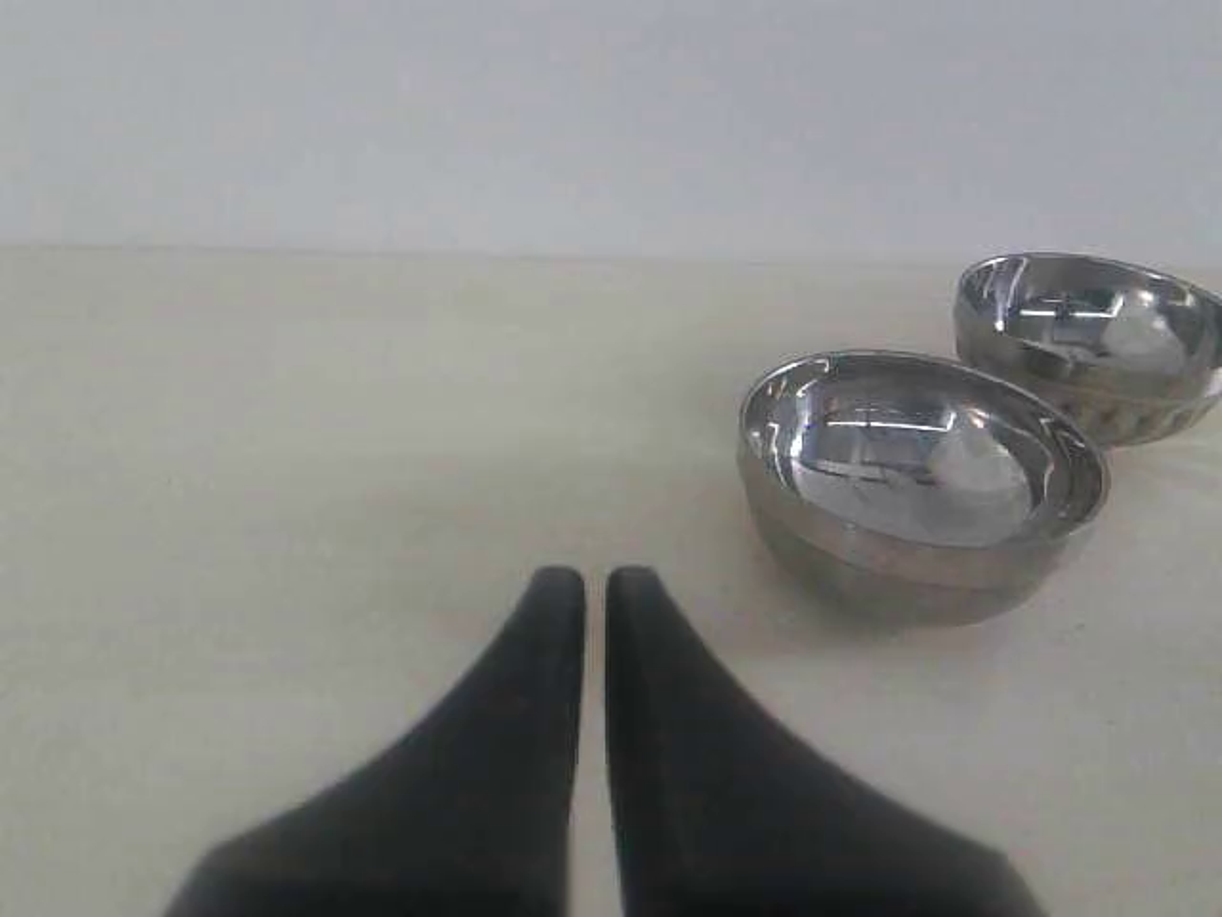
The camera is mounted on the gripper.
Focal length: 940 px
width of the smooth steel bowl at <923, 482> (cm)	13.3
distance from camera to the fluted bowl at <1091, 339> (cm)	50.0
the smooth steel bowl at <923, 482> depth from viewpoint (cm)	39.2
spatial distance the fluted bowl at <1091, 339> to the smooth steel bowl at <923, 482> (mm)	178
